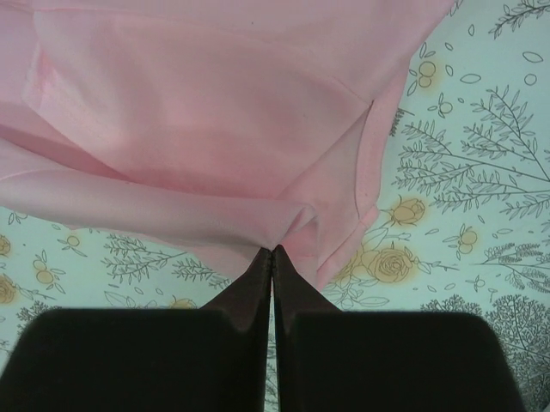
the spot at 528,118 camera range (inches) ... 7.4
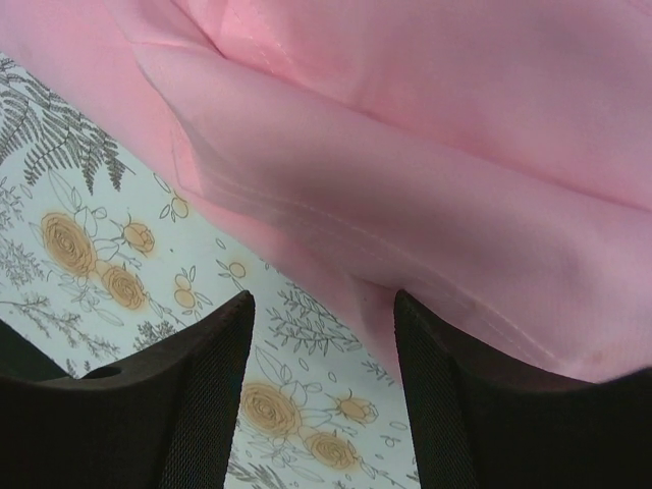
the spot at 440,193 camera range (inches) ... 4.9
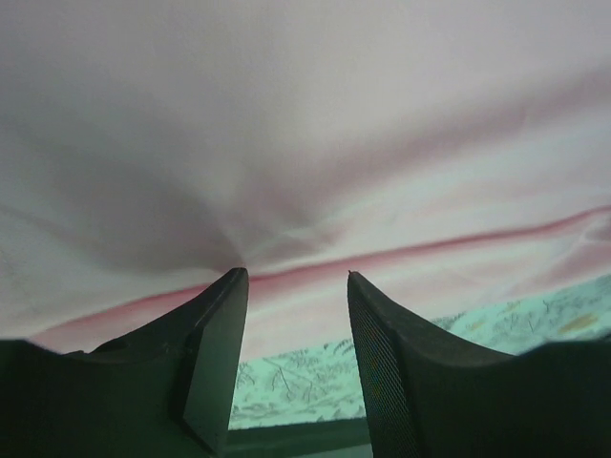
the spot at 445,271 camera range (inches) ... 8.6
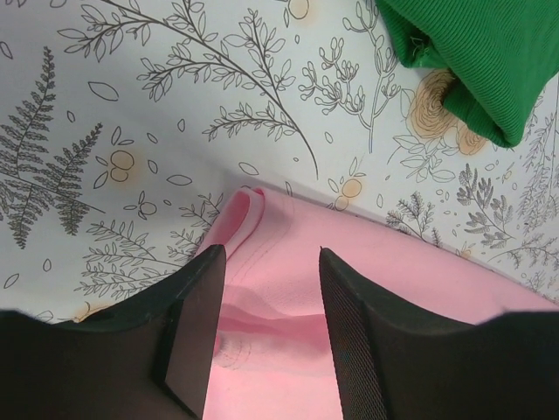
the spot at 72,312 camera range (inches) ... 6.3
